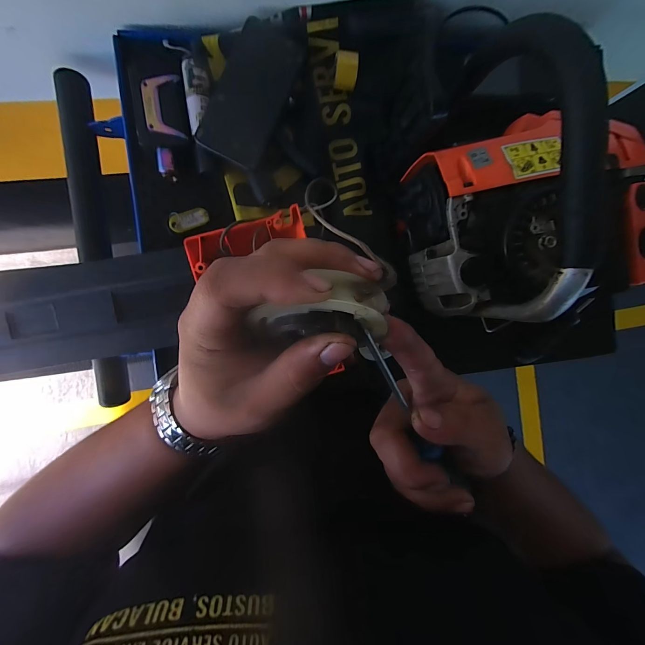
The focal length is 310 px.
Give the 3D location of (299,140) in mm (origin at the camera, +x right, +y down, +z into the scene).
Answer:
(-30, -236, 402)

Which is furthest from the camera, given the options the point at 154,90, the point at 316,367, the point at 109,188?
the point at 109,188

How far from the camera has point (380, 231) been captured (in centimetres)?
40.7

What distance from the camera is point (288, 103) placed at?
15.03 inches

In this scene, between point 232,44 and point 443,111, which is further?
point 232,44

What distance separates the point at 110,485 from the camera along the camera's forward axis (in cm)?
29.4

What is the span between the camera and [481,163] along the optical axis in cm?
29.9

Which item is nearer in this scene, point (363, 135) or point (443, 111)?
point (443, 111)

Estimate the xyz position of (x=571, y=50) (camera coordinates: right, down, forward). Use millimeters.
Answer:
(161, -176, 201)

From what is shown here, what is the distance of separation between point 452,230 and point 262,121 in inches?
10.11

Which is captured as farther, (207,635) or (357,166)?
(357,166)

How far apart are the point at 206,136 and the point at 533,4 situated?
46.7 cm

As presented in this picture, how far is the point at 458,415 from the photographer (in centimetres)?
18.1

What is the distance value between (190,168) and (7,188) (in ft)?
3.992

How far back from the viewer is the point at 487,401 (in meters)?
0.200

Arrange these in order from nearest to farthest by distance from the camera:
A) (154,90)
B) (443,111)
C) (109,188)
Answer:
(443,111), (154,90), (109,188)

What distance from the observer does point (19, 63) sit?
2.133 ft

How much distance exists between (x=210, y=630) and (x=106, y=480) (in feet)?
0.669

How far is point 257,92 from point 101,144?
23.4 centimetres

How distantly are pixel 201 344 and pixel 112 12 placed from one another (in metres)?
0.965

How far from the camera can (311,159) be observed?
1.318 ft

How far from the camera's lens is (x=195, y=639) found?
14.7 centimetres

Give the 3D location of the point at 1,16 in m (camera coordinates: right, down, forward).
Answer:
(-0.613, -0.585, 0.593)
